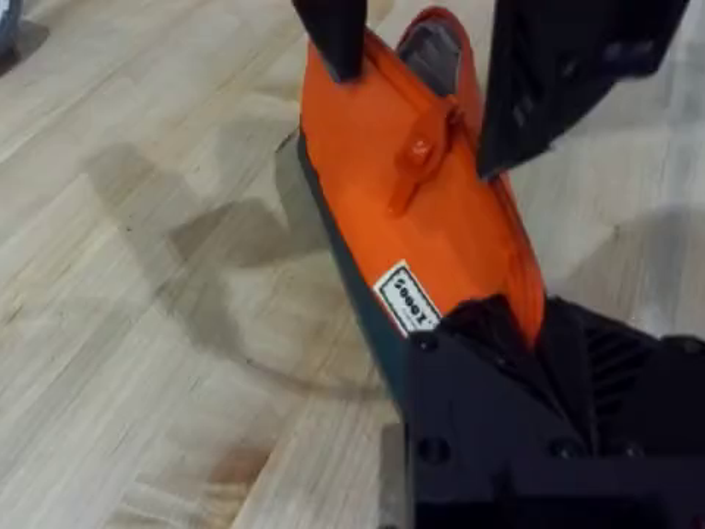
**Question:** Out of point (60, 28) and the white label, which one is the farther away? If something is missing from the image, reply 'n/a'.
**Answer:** point (60, 28)

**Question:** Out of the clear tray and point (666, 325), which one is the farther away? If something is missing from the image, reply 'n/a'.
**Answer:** n/a

